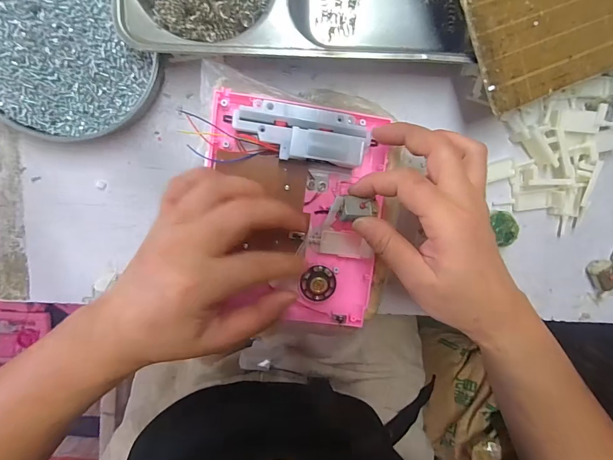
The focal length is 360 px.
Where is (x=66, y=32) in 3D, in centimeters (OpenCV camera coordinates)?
(-17.4, -14.4, 27.4)

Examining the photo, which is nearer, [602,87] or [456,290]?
[456,290]

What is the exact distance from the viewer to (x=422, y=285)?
223 mm

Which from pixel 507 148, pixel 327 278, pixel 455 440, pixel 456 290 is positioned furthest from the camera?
pixel 455 440

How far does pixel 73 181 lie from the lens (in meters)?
0.302

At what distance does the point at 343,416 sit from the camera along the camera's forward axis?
36.6cm

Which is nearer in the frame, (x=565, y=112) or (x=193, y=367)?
(x=565, y=112)

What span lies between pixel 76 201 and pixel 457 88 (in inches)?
13.11

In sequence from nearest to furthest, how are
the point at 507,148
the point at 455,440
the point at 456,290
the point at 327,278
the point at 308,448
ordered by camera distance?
the point at 456,290 → the point at 327,278 → the point at 507,148 → the point at 308,448 → the point at 455,440

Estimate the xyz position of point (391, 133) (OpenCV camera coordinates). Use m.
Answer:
(0.059, -0.066, 0.241)

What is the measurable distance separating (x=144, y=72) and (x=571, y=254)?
403 mm

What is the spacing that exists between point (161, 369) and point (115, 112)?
11.24 inches

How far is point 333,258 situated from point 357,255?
2.2 centimetres

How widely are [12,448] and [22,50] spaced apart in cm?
27.1

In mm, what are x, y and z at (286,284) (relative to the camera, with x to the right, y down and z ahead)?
(-15, 43, 286)

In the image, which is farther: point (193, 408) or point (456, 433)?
point (456, 433)

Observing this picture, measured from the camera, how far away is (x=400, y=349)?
1.305ft

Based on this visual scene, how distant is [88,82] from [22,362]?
202 mm

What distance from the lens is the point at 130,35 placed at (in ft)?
0.829

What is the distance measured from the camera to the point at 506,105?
0.253m

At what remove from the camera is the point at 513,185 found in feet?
1.020

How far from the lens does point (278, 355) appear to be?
29.6 centimetres

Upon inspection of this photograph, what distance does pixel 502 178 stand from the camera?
313 millimetres
